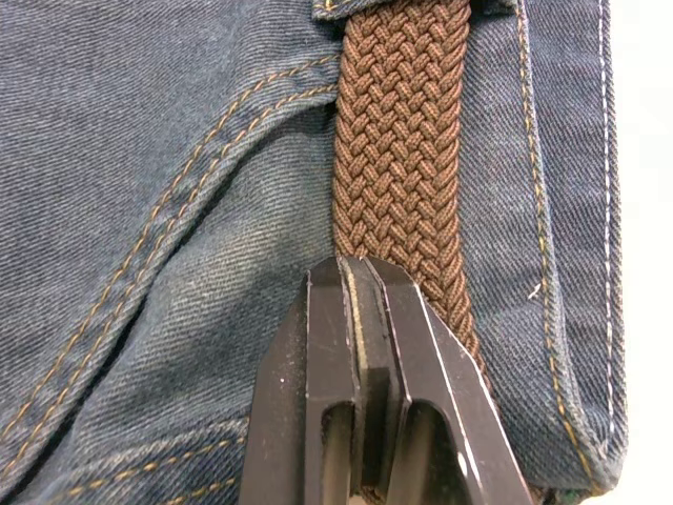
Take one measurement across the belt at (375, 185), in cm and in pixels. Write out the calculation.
True size ≈ 2.9 cm
Edges: (332, 187), (457, 183)
Apparent size = sqrt((457 - 332)^2 + (187 - 183)^2) = 125 px
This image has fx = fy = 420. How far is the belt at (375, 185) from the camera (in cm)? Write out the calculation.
Depth = focal length * true size / apparent size = 420 * 2.9 / 125 = 9.7 cm
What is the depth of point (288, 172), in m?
0.096
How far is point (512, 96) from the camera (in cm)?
9.9
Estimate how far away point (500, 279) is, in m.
0.094
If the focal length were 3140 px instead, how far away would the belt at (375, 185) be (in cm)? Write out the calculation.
Depth = focal length * true size / apparent size = 3140 * 2.9 / 125 = 72.8 cm
